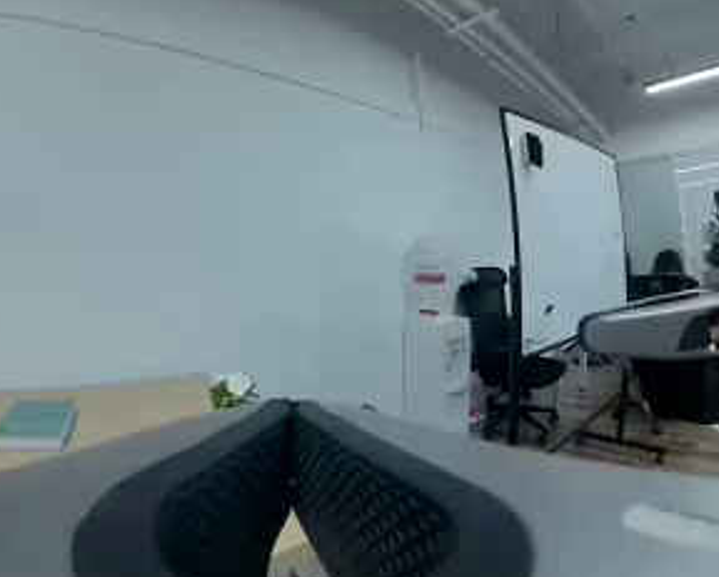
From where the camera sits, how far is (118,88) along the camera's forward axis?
1121mm

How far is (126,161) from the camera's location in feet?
3.846

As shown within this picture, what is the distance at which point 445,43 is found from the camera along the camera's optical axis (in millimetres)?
2767

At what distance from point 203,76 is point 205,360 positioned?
122.7cm

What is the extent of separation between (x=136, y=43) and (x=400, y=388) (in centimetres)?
227.1

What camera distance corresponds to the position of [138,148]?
1.200m

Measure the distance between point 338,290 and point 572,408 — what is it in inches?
88.31

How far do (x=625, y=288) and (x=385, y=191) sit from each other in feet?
4.787

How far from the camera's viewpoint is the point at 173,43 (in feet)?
4.121

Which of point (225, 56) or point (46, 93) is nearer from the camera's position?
point (46, 93)

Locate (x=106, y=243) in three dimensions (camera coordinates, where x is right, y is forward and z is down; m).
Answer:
(-0.896, 1.145, -0.139)

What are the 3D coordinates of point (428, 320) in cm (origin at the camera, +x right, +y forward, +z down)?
(39.3, 220.8, 18.8)

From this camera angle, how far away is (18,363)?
951 mm

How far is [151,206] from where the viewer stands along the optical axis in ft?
4.116

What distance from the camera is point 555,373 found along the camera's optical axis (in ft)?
8.073

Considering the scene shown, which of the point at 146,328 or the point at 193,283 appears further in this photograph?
the point at 193,283

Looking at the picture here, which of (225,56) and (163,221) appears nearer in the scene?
(163,221)

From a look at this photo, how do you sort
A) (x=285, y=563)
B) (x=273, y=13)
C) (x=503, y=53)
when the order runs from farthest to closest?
(x=503, y=53)
(x=273, y=13)
(x=285, y=563)

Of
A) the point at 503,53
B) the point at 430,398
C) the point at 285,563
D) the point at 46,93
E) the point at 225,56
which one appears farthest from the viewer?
the point at 503,53

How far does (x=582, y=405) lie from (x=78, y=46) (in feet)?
12.848

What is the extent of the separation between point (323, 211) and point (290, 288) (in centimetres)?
43.2

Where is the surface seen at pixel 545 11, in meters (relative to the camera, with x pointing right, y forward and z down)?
(2.041, 3.153, -2.712)

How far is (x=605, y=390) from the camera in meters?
3.194
